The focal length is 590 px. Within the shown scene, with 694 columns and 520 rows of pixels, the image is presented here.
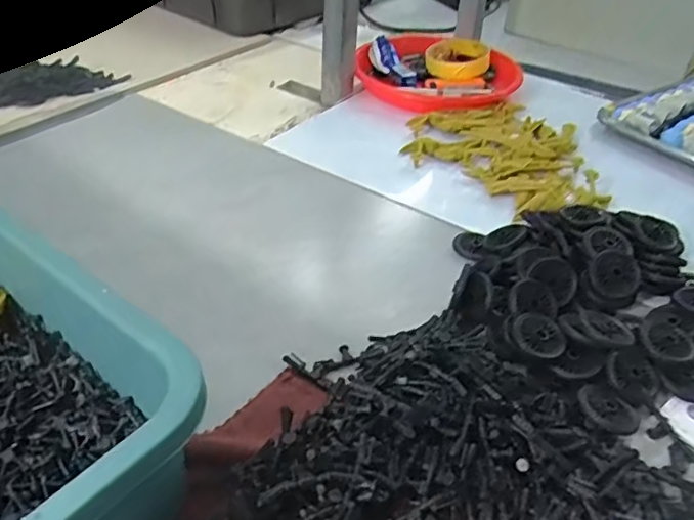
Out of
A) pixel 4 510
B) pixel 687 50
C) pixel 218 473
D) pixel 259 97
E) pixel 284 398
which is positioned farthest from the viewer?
pixel 687 50

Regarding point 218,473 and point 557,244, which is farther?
point 557,244

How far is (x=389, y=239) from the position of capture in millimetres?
528

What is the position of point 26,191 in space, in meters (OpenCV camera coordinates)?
(-0.296, -0.063, 0.547)

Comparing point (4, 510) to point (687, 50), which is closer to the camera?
point (4, 510)

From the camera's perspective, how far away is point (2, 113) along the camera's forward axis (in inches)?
26.85

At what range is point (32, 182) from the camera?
0.558 m

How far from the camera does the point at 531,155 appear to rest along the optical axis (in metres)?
0.631

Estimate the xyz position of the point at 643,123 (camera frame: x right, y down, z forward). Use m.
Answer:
(0.356, -0.164, 0.713)

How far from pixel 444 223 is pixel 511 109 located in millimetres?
260

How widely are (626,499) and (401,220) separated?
0.988 feet

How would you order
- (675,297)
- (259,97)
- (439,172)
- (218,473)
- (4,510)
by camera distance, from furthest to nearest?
(259,97) > (439,172) > (675,297) > (218,473) > (4,510)

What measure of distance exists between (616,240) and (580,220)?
1.32 inches

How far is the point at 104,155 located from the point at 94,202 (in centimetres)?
7.6

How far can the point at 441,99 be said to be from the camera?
0.746 metres

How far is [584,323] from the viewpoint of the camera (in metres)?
0.413

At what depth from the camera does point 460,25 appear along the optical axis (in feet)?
3.024

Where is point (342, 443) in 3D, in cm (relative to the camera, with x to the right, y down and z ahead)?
(-0.2, 9.7, 31.3)

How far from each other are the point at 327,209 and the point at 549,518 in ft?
1.081

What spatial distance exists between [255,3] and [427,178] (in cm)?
50.1

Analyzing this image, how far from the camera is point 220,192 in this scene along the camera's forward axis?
580 millimetres

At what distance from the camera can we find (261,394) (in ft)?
1.262

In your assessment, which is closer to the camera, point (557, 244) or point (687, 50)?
point (557, 244)
